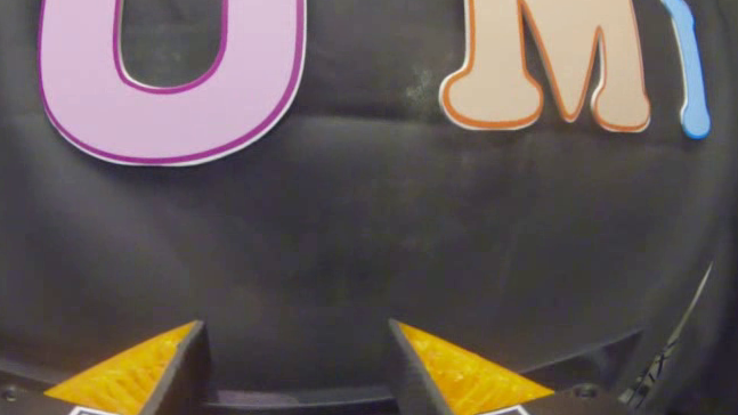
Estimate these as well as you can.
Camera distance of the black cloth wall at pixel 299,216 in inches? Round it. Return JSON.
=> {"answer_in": 11}
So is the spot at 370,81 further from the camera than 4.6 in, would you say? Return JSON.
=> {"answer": true}
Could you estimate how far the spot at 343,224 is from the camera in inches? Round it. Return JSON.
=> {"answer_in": 11}
